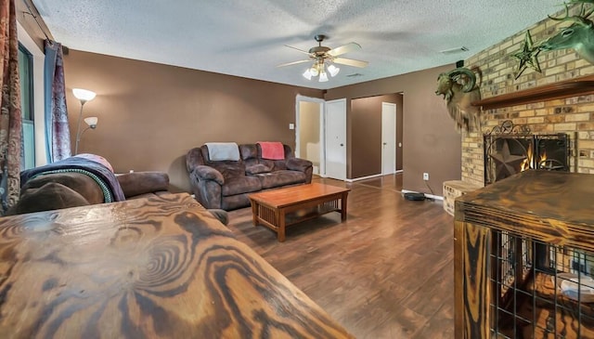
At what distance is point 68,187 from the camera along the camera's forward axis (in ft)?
5.02

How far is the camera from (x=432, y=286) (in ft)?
6.36

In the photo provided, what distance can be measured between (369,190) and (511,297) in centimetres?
429

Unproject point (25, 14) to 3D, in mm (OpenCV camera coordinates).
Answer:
(-2453, -1401, 2412)

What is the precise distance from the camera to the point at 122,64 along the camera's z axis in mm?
3854

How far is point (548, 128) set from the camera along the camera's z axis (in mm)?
2385

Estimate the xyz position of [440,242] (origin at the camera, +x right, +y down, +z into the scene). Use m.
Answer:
(1.46, 0.74, 2.71)

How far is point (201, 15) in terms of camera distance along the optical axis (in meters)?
2.55

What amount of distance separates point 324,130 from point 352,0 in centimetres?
439

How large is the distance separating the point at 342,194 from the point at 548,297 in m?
2.40

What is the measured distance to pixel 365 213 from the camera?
12.3 feet

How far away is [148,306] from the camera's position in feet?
1.37

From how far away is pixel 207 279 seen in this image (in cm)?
49

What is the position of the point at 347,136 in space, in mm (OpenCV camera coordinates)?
(1173, -753, 6188)

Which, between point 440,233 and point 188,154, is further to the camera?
point 188,154

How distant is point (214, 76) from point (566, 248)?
4937mm

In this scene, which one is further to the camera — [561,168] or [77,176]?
[561,168]

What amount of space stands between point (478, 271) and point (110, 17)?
11.3ft

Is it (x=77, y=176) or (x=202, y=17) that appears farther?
(x=202, y=17)

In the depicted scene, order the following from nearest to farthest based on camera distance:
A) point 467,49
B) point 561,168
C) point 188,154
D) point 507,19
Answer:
point 561,168 → point 507,19 → point 467,49 → point 188,154

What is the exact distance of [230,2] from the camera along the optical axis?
2.31 metres

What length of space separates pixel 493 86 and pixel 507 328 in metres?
3.30

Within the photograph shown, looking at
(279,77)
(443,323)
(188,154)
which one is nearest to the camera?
(443,323)
